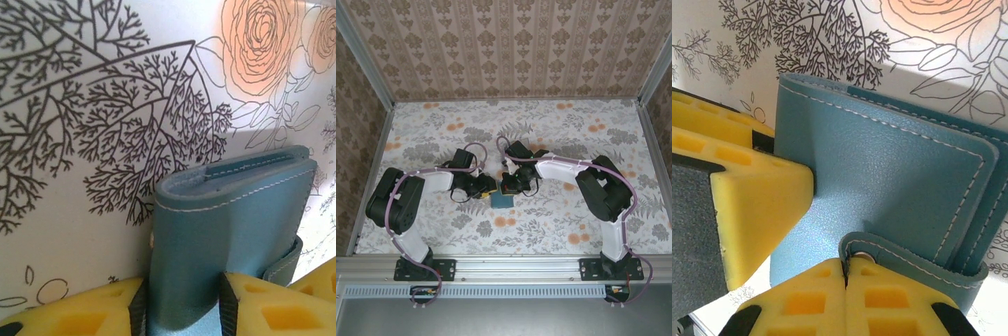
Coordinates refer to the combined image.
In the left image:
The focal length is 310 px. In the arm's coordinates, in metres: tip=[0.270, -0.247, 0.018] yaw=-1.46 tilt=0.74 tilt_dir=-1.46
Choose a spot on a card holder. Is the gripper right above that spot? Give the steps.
Card holder: pixel (236, 228)
Where the gripper would land: (182, 286)
Error right in the picture ≈ 0.011 m
Error up in the picture ≈ 0.021 m
Picture right, in the arm's axes = (cos(yaw), sin(yaw)) = (cos(-1.46), sin(-1.46)) = (0.111, -0.994)
Picture up, in the arm's axes = (-sin(yaw), cos(yaw)) = (0.994, 0.111)
Move = error right × picture right + error up × picture up = 0.011 × (0.111, -0.994) + 0.021 × (0.994, 0.111) = (0.022, -0.009) m
Goal = tip + move = (0.270, -0.247) + (0.022, -0.009) = (0.292, -0.256) m
Distance to move = √(0.022² + (-0.009)²) = 0.024 m
Lined up (within 0.02 m)? 0.024 ≥ 0.02, so no
